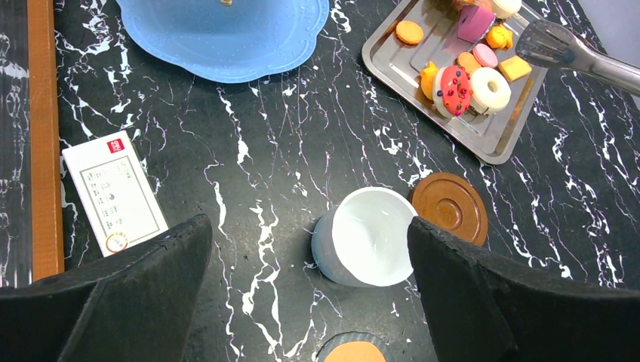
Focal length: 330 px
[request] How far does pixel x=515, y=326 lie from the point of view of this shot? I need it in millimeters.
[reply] 72 millimeters
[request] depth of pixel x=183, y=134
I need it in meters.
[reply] 0.356 meters
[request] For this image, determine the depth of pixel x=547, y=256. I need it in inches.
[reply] 17.2 inches
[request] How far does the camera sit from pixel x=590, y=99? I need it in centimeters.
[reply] 56.2 centimeters
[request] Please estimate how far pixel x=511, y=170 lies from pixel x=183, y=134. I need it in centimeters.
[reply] 44.1 centimeters
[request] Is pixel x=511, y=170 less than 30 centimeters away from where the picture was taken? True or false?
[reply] false
